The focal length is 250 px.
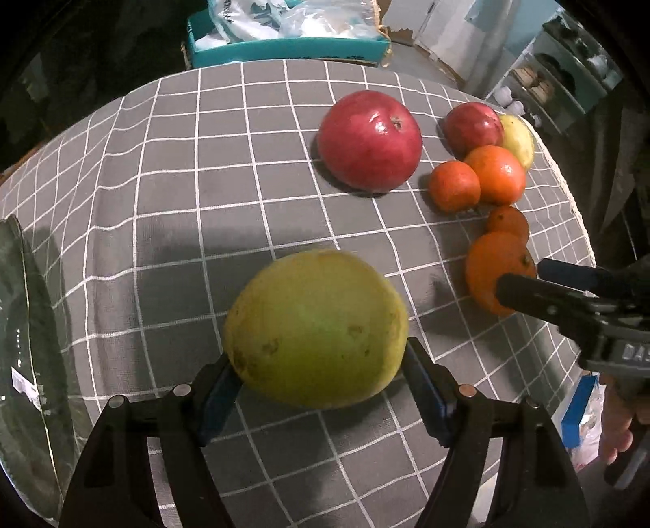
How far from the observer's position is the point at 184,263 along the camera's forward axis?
0.12 m

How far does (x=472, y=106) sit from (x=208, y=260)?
269 mm

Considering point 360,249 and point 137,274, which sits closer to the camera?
point 137,274

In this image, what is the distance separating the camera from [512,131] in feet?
0.61

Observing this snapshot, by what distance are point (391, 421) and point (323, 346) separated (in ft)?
0.31

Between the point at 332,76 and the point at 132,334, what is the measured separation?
0.26 m

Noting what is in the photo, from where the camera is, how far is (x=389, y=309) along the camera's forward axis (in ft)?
0.27

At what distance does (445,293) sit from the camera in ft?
0.55

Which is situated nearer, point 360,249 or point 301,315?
point 301,315

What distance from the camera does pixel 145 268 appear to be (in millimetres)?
110

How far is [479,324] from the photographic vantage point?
163mm

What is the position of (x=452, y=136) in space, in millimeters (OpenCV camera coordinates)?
(131, -141, 201)

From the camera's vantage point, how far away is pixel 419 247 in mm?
174

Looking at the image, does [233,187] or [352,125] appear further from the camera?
[233,187]

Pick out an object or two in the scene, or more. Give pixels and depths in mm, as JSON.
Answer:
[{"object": "yellow-green pear", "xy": [316, 327], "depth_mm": 73}]

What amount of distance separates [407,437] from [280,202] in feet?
0.55

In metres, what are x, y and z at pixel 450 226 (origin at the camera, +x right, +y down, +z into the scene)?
(0.108, -0.041, 0.189)

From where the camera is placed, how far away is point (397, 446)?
0.12m
